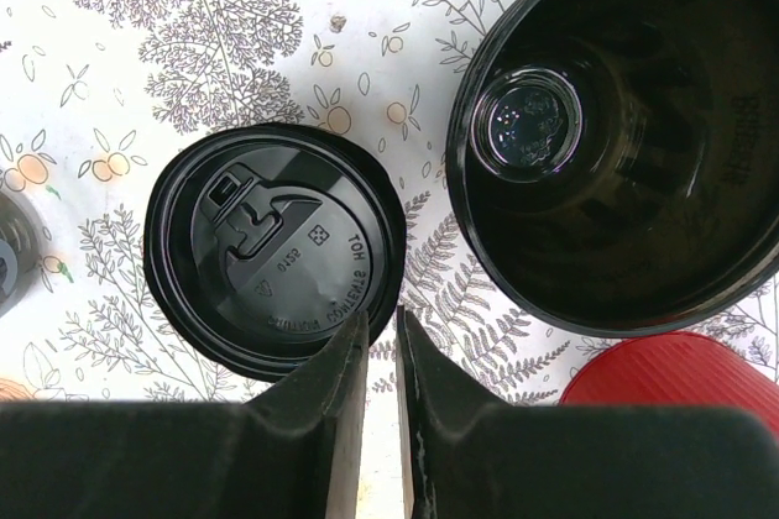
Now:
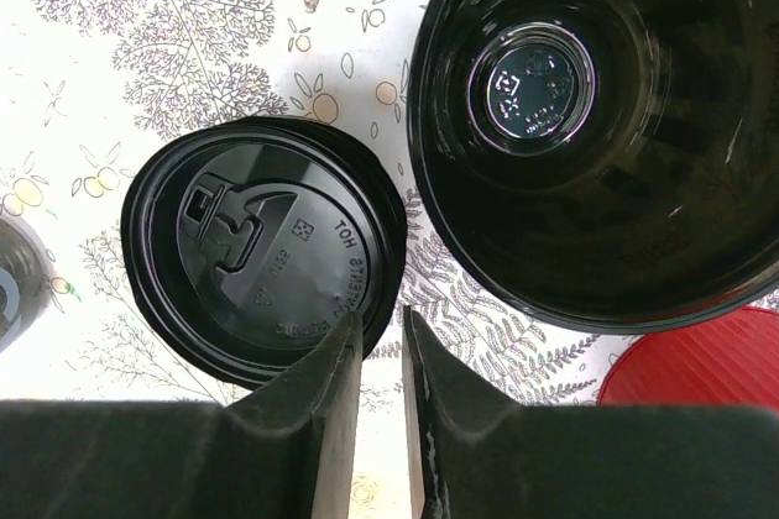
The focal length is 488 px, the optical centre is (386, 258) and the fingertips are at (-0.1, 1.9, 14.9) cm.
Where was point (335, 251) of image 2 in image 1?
[343, 260]
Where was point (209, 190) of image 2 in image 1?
[237, 179]
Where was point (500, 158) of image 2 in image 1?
[495, 182]
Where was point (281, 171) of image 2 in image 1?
[311, 177]
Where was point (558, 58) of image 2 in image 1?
[553, 100]
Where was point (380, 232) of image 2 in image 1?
[390, 248]
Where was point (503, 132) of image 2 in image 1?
[500, 160]
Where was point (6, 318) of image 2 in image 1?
[4, 291]
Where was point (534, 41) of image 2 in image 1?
[534, 83]
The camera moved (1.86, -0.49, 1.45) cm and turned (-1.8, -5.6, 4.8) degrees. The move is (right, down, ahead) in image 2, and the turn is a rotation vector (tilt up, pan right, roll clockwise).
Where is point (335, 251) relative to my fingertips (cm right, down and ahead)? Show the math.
Match in image 1: (343, 260)
Lens distortion: small
With the camera's turn undone = (343, 260) rotated by (1.8, 5.6, -4.8) degrees = (390, 246)
Disparity in x = 390 - 335 = 55 px
Pixels from centre = 390 - 386 = 4 px
Depth = (focal length × move right - pixels from centre × move ahead) / disparity = (488 × 1.86 - 4 × 1.45) / 55 = (907.68 - 5.8) / 55 = 901.88 / 55 = 16.4 cm
Right of the camera = (x - centre x) × depth / focal length = (335 - 386) × 16.4 / 488 = -1.7 cm
Down from the camera = (y - centre y) × depth / focal length = (251 - 258) × 16.4 / 488 = -0.2 cm
Offset = (right, down, depth) - fingertips = (-1.7, -0.2, 16.4) - (-0.1, 1.9, 14.9) = (-1.6, -2.1, 1.5) cm
Would closing now pinch that exact spot? no
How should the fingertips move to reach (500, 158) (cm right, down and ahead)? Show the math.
Match in image 1: (495, 182)
Lens distortion: small
With the camera's turn undone = (495, 182) rotated by (1.8, 5.6, -4.8) degrees = (539, 153)
Disparity in x = 539 - 500 = 39 px
Pixels from centre = 539 - 386 = 153 px
Depth = (focal length × move right - pixels from centre × move ahead) / disparity = (488 × 1.86 - 153 × 1.45) / 39 = (907.68 - 221.85) / 39 = 685.83 / 39 = 17.6 cm
Right of the camera = (x - centre x) × depth / focal length = (500 - 386) × 17.6 / 488 = 4.1 cm
Down from the camera = (y - centre y) × depth / focal length = (158 - 258) × 17.6 / 488 = -3.6 cm
Offset = (right, down, depth) - fingertips = (4.1, -3.6, 17.6) - (-0.1, 1.9, 14.9) = (4.2, -5.5, 2.7) cm
Would closing now pinch that exact spot? no
